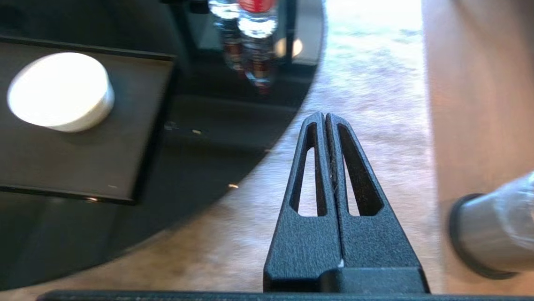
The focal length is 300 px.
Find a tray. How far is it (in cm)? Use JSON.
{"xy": [94, 159], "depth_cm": 42.2}
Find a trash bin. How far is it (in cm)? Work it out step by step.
Location: (521, 221)
Edges: (521, 177), (532, 261)
Size in pixels = sqrt((532 - 521)^2 + (261 - 177)^2) = 85 px
True size: about 17.0 cm
Depth = focal length * true size / size in pixels = 300 * 17.0 / 85 = 60.0 cm
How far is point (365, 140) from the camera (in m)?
0.962
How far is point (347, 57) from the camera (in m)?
1.100
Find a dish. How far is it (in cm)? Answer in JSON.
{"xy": [61, 92], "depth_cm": 44.4}
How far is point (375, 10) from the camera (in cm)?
121.8
